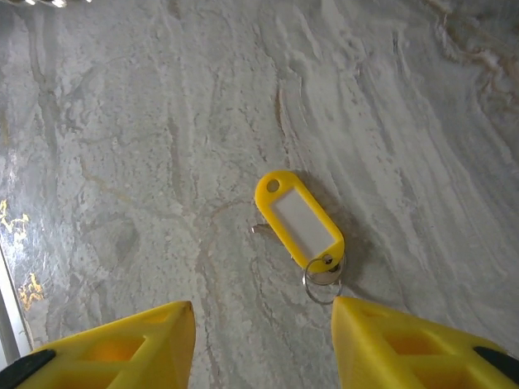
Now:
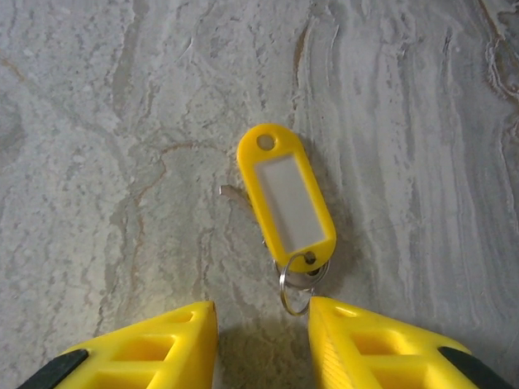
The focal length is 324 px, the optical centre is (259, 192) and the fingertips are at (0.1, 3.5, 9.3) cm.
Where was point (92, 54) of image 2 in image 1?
[157, 172]
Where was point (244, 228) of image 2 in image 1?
[277, 250]
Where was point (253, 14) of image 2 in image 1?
[239, 99]
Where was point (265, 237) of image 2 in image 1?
[290, 253]
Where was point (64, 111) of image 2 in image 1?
[153, 212]
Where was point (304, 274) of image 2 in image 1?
[327, 272]
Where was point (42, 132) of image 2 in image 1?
[146, 229]
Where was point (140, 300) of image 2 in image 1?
[226, 317]
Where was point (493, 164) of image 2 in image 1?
[476, 127]
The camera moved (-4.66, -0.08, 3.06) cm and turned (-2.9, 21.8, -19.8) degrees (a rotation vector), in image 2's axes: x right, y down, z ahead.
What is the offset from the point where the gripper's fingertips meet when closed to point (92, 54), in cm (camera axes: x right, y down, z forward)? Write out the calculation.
Match in image 1: (157, 172)
Lens distortion: small
With the camera's turn undone = (157, 172) rotated by (2.9, -21.8, 19.8) degrees = (16, 84)
Parallax in x = 16 - 92 = -76 px
Pixels from centre = 16 - 259 = -243 px
Depth = (focal length * move right - pixels from centre * move ahead) / parallax = (324 * (-4.66) - (-243) * 3.06) / (-76) = (-1509.84 - (-743.58)) / (-76) = -766.26 / (-76) = 10.1 cm
Right of the camera = (x - centre x) * depth / focal length = (92 - 259) * 10.1 / 324 = -5.2 cm
Down from the camera = (y - centre y) * depth / focal length = (54 - 192) * 10.1 / 324 = -4.3 cm
Offset = (right, down, depth) - fingertips = (-5.2, -4.3, 10.1) - (0.1, 3.5, 9.3) = (-5.3, -7.8, 0.8) cm
Between the fingers? no
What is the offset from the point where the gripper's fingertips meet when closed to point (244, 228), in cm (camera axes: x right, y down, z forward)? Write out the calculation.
Match in image 1: (277, 250)
Lens distortion: small
With the camera's turn undone = (277, 250) rotated by (2.9, -21.8, 19.8) degrees = (133, 217)
Parallax in x = 133 - 244 = -111 px
Pixels from centre = 133 - 259 = -126 px
Depth = (focal length * move right - pixels from centre * move ahead) / parallax = (324 * (-4.66) - (-126) * 3.06) / (-111) = (-1509.84 - (-385.56)) / (-111) = -1124.28 / (-111) = 10.1 cm
Right of the camera = (x - centre x) * depth / focal length = (244 - 259) * 10.1 / 324 = -0.5 cm
Down from the camera = (y - centre y) * depth / focal length = (228 - 192) * 10.1 / 324 = 1.1 cm
Offset = (right, down, depth) - fingertips = (-0.5, 1.1, 10.1) - (0.1, 3.5, 9.3) = (-0.6, -2.4, 0.8) cm
Between the fingers? no
